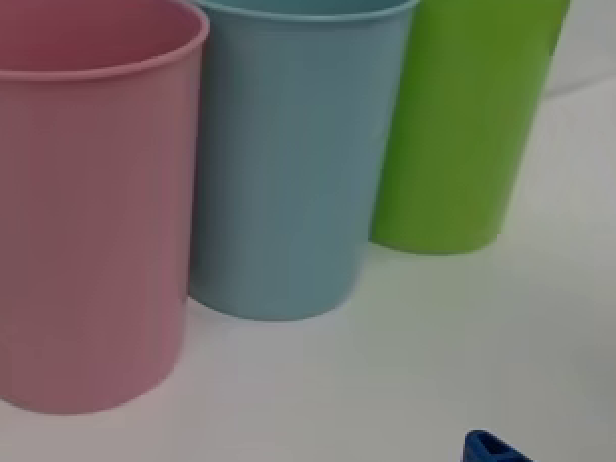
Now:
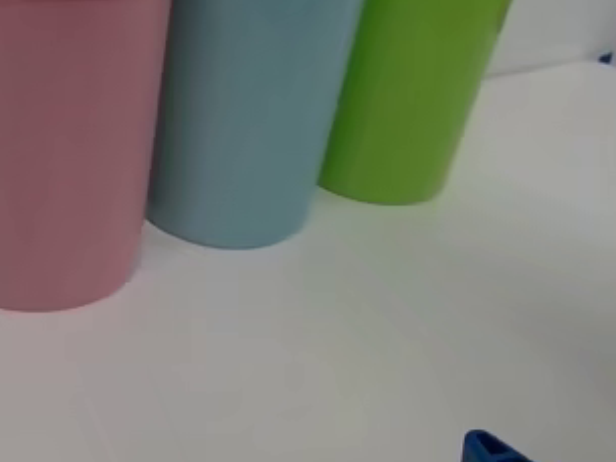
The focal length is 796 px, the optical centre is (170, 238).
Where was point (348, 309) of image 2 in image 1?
[415, 382]
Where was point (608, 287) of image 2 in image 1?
out of view
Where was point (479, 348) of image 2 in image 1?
[567, 418]
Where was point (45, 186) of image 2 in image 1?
[77, 281]
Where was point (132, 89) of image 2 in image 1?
[163, 169]
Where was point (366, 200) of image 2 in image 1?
[420, 252]
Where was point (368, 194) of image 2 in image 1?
[422, 246]
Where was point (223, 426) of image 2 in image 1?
out of view
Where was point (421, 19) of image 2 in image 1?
[467, 58]
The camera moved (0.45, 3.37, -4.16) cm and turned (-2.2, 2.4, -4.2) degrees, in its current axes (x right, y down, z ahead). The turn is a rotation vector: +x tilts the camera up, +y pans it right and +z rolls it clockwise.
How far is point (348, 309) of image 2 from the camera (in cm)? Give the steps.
Same point in image 1: (415, 382)
Lens distortion: small
Without the rotation = (415, 382) rotated by (2.2, -2.4, 4.2) degrees = (368, 365)
Parallax in y = 365 − 309 = 56 px
Pixels from centre = 365 − 238 = 127 px
Depth = (focal length × move down − pixels from centre × move ahead) ÷ parallax = (796 × 3.37 − 127 × (-4.16)) ÷ 56 = (2682.52 − (-528.32)) ÷ 56 = 3210.84 ÷ 56 = 57.3 cm
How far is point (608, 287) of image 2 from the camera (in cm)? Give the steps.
Same point in image 1: out of view, so can't triangulate
Depth by eye ≈ 61.3 cm
